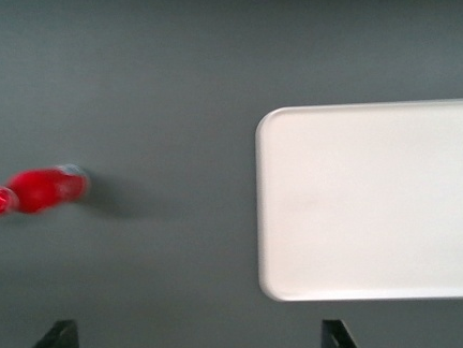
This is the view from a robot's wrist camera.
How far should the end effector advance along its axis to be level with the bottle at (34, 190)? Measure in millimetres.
281 millimetres
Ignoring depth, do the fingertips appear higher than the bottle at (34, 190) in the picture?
no
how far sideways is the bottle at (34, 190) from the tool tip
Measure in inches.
7.4 inches to the left
